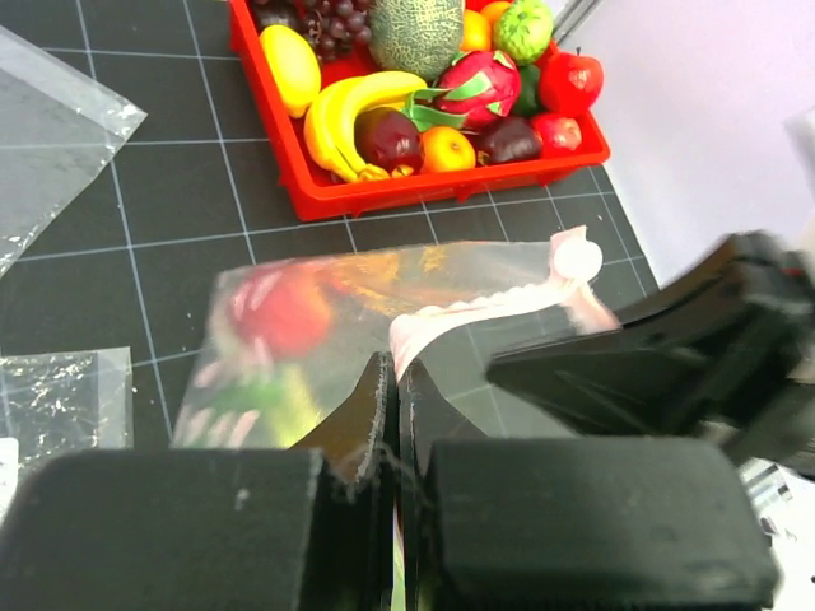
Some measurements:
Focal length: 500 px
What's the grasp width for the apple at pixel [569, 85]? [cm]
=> around 7.4 centimeters
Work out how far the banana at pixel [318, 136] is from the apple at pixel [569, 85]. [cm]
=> around 32.8 centimeters
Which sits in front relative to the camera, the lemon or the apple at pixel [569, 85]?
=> the lemon
